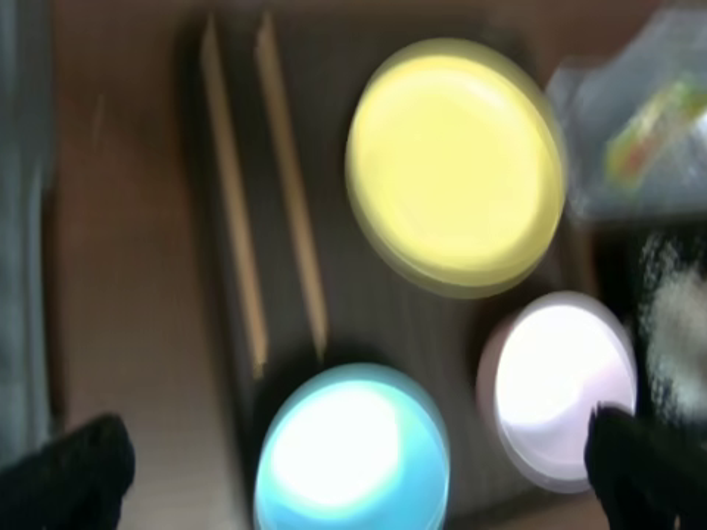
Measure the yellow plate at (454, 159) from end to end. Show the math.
Real size ≈ 21.6 cm
Edge pixels: (455, 40), (455, 293)
Apparent size = 293 - 40 = 253 px
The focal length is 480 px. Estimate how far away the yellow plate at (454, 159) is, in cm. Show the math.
Distance = focal length × real size / apparent size = 480 × 21.6 / 253 = 41.0 cm
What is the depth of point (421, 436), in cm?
31.0
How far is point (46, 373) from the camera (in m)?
0.290
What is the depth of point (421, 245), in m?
0.371
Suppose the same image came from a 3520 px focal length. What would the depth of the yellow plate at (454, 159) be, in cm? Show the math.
Distance = focal length × real size / apparent size = 3520 × 21.6 / 253 = 300.5 cm
